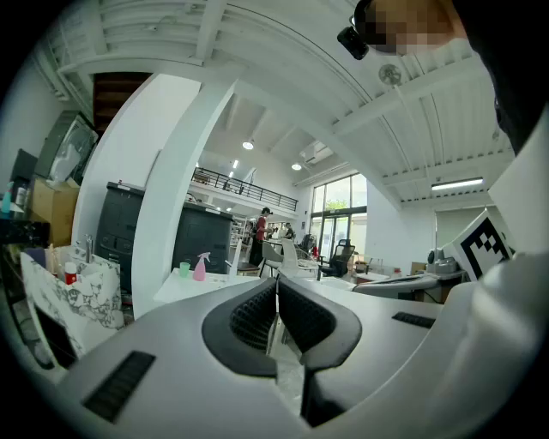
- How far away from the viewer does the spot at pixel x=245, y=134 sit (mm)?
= 5326
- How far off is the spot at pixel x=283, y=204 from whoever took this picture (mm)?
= 7086
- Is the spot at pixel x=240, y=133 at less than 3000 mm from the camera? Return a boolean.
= False
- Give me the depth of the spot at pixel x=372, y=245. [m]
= 3.814
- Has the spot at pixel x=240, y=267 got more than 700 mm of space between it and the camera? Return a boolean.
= True
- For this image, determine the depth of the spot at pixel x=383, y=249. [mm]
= 3481
